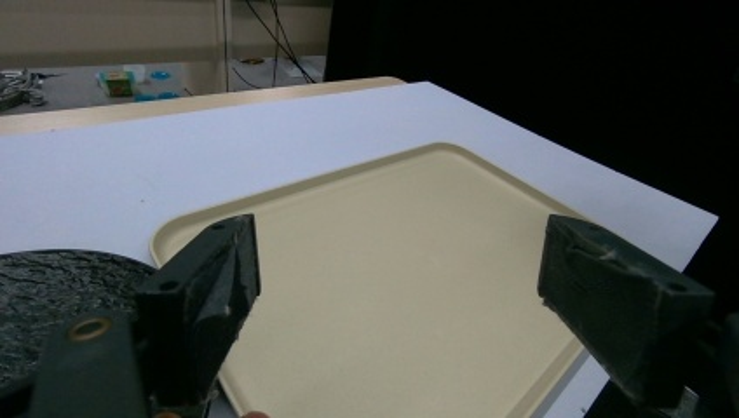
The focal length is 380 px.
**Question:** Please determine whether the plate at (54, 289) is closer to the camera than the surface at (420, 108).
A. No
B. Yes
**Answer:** B. Yes

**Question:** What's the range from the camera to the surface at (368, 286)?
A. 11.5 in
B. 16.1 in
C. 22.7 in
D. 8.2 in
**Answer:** A. 11.5 in

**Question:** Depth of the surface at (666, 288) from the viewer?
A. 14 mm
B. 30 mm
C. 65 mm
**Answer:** C. 65 mm

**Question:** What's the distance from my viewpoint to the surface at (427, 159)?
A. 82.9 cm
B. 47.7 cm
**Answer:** B. 47.7 cm

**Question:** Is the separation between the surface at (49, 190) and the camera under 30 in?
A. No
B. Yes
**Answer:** B. Yes

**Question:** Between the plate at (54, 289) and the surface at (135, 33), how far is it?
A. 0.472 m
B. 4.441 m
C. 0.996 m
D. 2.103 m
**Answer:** C. 0.996 m

